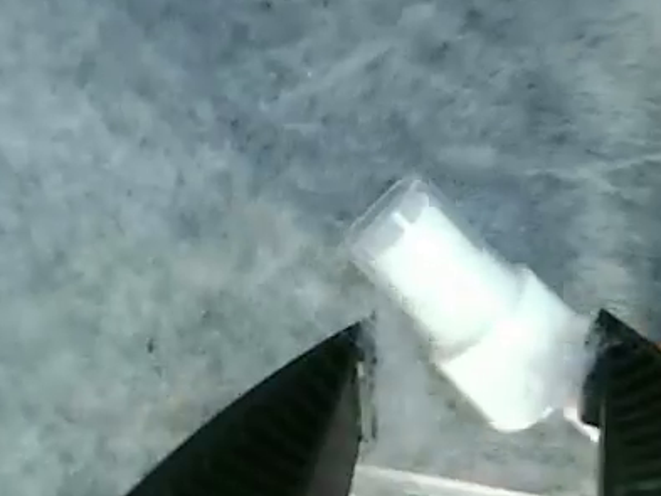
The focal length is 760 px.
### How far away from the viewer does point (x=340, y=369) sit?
0.120 m

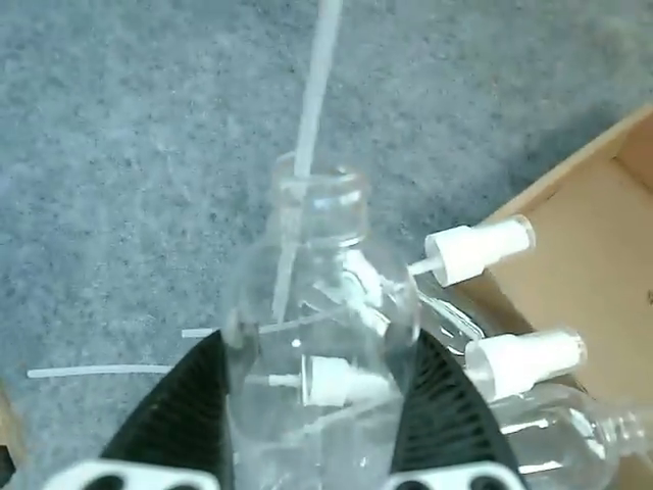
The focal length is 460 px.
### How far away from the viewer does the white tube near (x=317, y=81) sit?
0.285 m

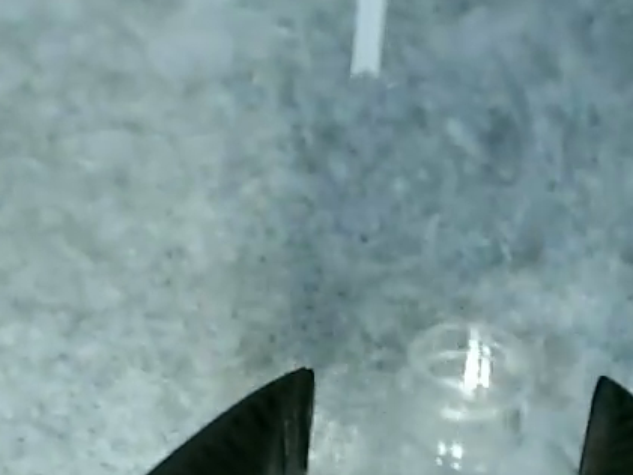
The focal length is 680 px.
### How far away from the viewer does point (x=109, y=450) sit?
0.139 m

